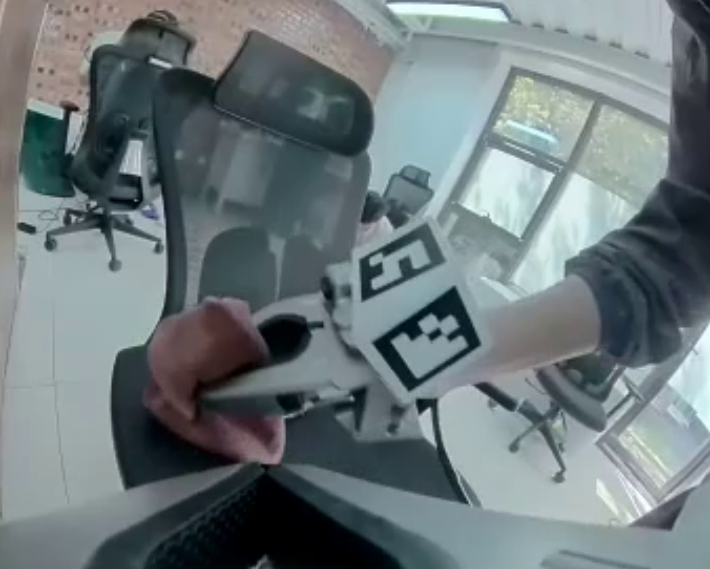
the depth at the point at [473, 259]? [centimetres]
341.9 centimetres
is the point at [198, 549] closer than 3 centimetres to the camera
Nope
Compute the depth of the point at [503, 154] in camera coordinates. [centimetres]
330.0 centimetres
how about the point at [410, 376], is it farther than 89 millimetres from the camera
Yep
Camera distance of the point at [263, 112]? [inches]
21.1 inches
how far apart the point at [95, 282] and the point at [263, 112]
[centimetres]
120.0 centimetres
